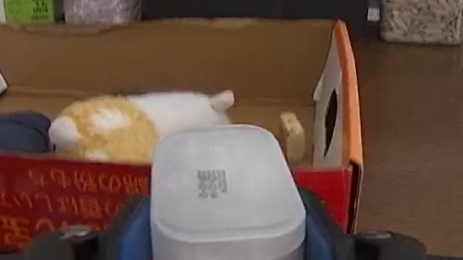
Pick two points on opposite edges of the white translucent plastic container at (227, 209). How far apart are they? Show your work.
Real size ≈ 3.2 cm
Opposite edges: (152, 242), (303, 242)
Apparent size = 303 - 152 = 151 px
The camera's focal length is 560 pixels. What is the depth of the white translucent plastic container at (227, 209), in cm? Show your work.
Distance from the camera = focal length * real size / apparent size = 560 * 3.2 / 151 = 11.9 cm
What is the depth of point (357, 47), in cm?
59.7
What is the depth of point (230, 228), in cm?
11.3
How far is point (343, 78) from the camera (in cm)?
32.8
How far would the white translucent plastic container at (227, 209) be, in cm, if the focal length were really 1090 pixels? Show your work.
Distance from the camera = focal length * real size / apparent size = 1090 * 3.2 / 151 = 23.1 cm
